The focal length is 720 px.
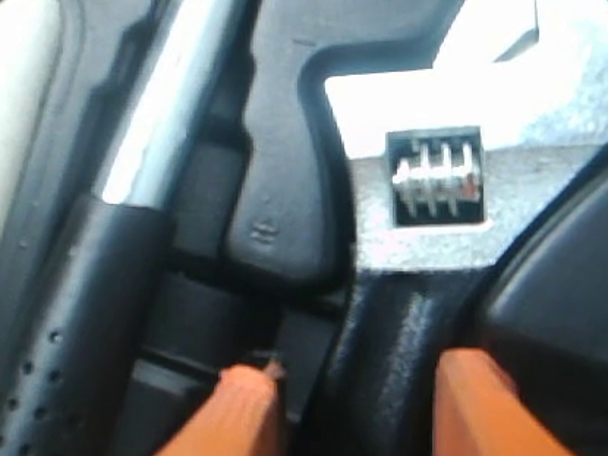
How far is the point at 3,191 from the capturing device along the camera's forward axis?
0.141m

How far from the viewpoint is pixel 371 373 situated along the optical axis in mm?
126

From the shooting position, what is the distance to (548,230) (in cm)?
11.9

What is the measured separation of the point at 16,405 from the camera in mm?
115

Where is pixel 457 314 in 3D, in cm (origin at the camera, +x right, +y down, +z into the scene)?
(2.7, 1.5, 12.4)

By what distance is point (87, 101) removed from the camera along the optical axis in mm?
136

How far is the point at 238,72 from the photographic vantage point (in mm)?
137

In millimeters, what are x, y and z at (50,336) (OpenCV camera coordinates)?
(-40, 17, 119)

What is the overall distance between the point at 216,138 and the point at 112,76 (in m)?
0.021

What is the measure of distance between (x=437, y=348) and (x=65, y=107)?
0.264ft

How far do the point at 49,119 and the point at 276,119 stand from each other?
1.67 inches

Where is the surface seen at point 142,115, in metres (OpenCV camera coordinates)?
(-0.027, -0.019, 0.126)

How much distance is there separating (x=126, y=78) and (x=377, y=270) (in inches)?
2.26

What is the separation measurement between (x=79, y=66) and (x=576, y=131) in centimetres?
8.9

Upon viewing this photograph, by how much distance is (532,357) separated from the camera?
0.119 meters

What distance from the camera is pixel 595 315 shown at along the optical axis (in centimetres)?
11.6

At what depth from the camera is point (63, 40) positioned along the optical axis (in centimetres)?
13.6

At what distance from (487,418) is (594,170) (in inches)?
1.97
